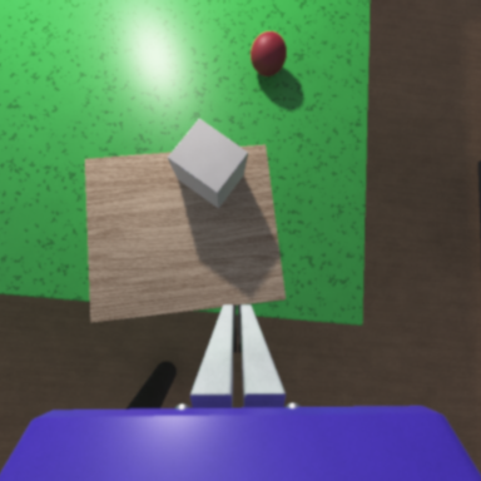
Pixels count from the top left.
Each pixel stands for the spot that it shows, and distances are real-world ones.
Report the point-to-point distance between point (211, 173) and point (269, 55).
About 0.213 m.
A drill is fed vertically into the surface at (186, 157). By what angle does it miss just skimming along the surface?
About 90°.
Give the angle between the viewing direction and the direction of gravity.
About 8°.
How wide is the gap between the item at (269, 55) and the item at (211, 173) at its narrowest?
About 0.144 m.
